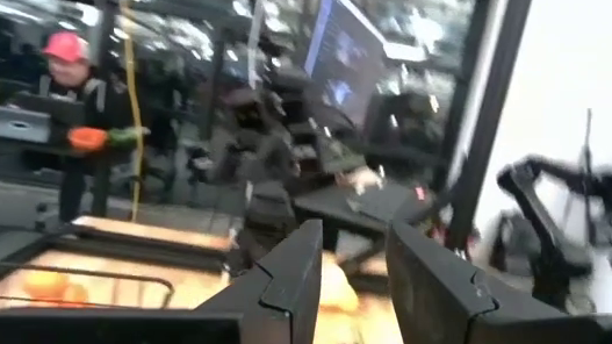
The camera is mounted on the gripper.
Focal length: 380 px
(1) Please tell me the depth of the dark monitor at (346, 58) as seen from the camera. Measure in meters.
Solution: That's 1.3 metres.
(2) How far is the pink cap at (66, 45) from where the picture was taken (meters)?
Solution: It's roughly 2.5 metres from the lens.
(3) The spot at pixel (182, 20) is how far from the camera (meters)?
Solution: Maybe 2.9 metres.
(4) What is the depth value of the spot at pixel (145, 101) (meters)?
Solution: Approximately 3.0 metres.
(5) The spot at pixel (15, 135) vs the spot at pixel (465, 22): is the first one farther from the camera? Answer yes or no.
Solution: No
